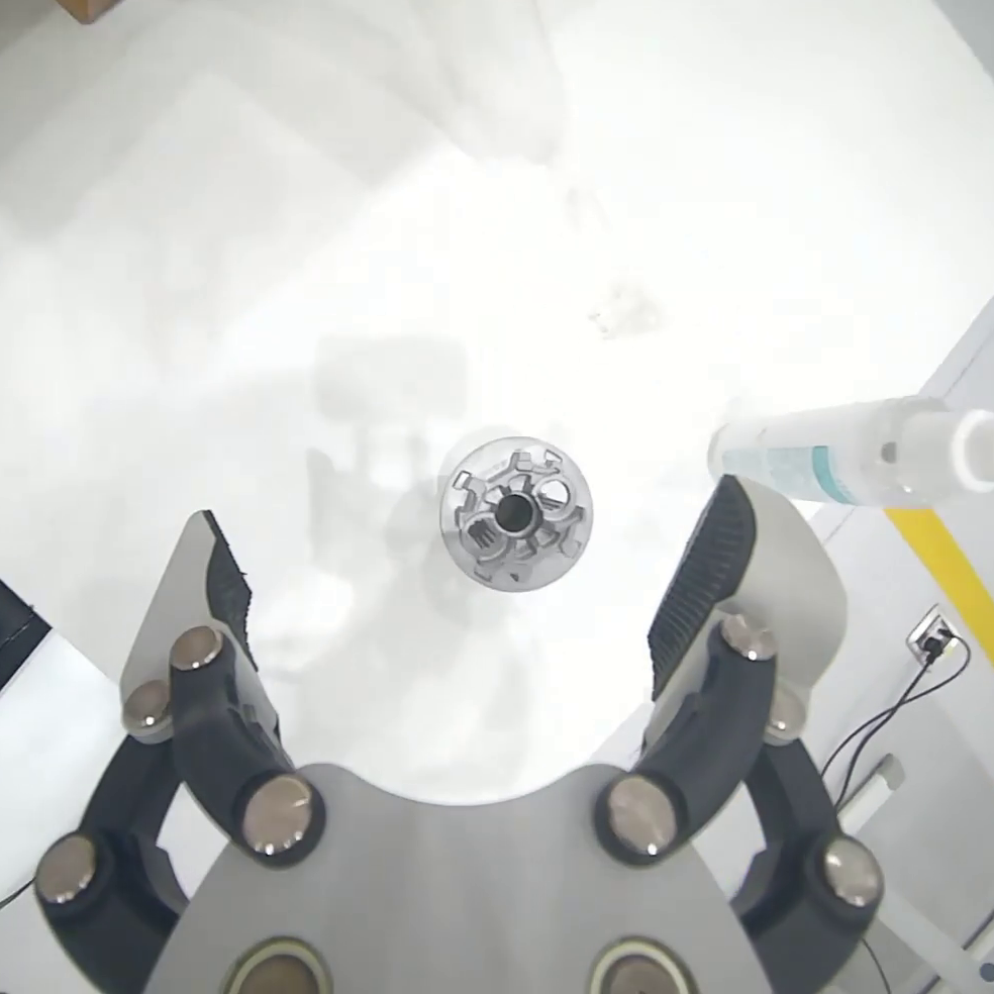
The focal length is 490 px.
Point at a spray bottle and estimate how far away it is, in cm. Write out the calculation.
Location: (874, 458)
Endpoints: (896, 398), (907, 509)
Apparent size = √((907 − 896)² + (509 − 398)²) = 112 px
True size ≈ 3.8 cm
Depth = focal length × true size / apparent size = 490 × 3.8 / 112 = 16.6 cm
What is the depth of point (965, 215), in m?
0.27
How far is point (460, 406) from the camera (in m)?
0.23
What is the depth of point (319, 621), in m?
0.23
